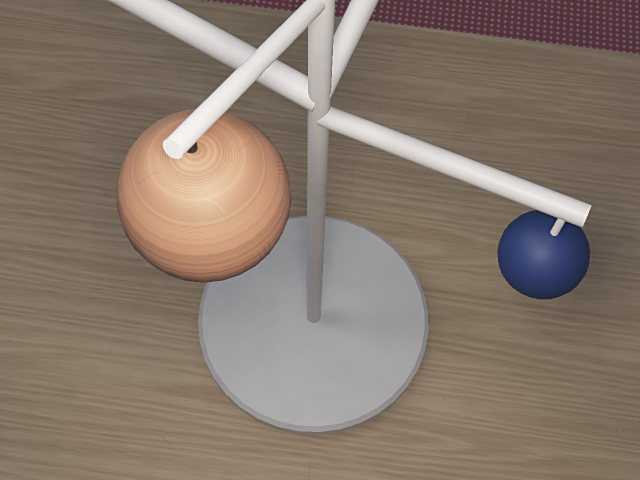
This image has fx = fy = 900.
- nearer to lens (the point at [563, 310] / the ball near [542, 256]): ball near [542, 256]
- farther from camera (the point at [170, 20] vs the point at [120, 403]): point at [120, 403]
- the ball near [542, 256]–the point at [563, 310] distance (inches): 10.6
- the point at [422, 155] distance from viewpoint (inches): 14.7
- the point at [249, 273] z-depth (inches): 24.7
